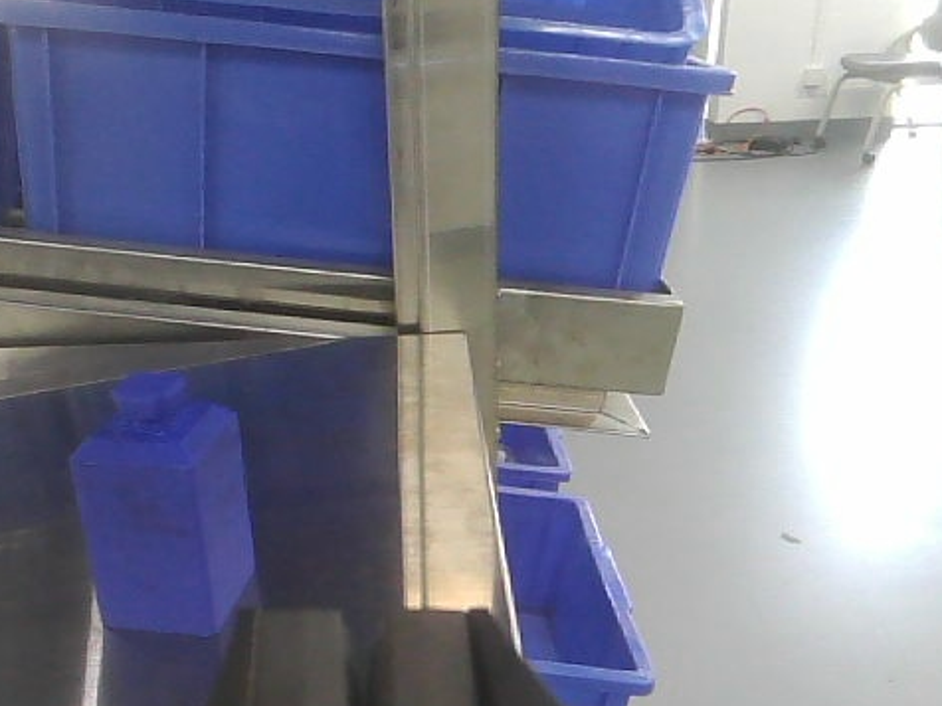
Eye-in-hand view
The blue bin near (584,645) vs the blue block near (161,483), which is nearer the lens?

the blue block

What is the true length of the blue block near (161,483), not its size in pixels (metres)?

0.089 metres

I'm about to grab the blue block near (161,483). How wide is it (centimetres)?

5.6 centimetres

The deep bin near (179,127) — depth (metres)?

0.628 metres

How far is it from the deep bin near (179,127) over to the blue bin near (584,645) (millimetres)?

745 millimetres

